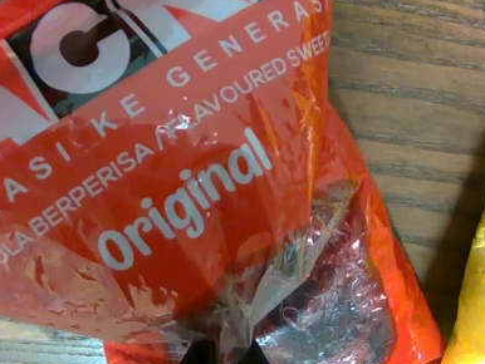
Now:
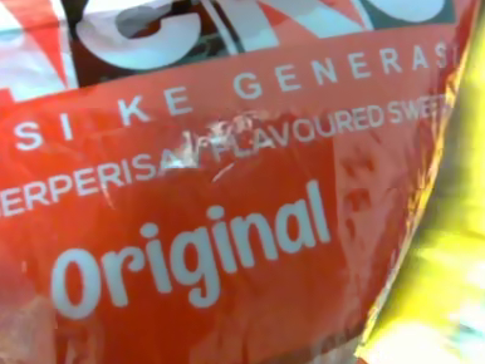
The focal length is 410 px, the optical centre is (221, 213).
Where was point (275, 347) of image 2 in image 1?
moved
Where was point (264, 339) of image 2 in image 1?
moved
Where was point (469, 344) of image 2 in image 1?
out of view
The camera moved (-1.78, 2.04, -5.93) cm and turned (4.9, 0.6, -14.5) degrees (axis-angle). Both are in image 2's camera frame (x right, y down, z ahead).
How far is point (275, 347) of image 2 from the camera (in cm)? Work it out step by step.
Same point in image 1: it moved, so can't triangulate
Estimated depth ≈ 6.4 cm
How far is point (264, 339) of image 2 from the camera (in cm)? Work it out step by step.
Same point in image 1: it moved, so can't triangulate
Estimated depth ≈ 6.3 cm
